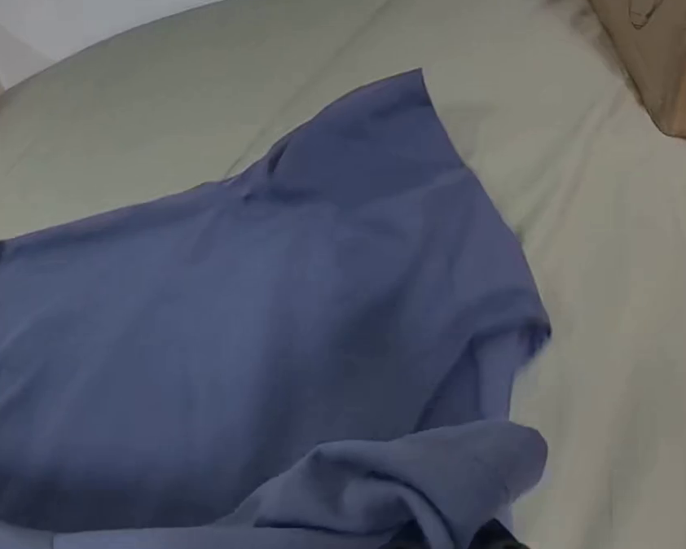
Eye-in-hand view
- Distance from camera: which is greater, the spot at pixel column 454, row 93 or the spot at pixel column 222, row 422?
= spot at pixel column 454, row 93
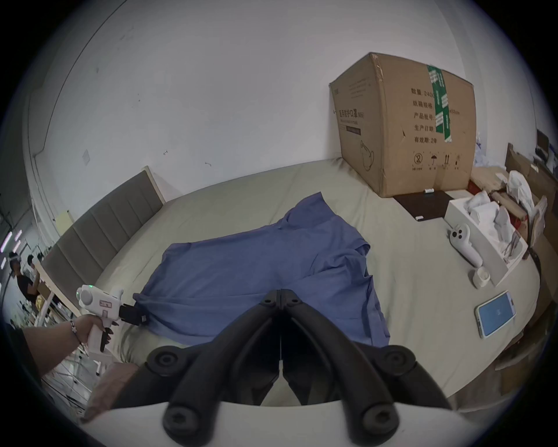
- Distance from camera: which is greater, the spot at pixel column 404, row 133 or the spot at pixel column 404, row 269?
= spot at pixel column 404, row 133
